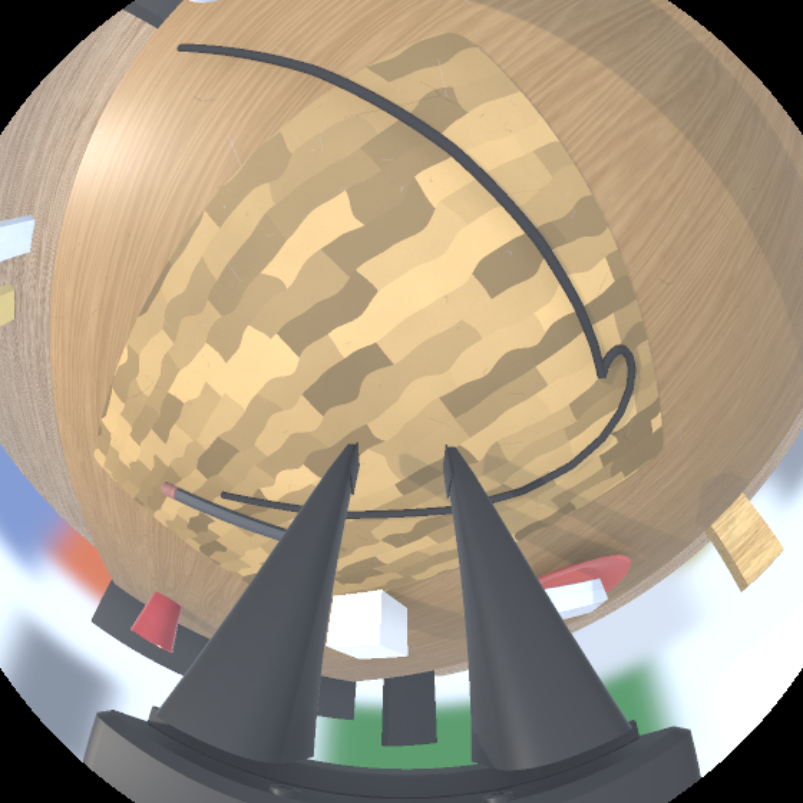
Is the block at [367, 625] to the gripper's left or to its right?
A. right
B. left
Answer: B. left
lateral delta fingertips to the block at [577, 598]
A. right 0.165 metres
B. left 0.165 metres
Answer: A. right 0.165 metres
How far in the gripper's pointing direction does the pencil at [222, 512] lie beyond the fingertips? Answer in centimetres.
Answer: 0.6 centimetres.
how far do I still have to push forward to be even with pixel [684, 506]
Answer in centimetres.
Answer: 2.1 centimetres.
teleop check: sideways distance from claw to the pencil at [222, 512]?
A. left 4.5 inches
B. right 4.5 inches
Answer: A. left 4.5 inches
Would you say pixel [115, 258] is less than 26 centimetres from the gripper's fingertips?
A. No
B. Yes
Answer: B. Yes
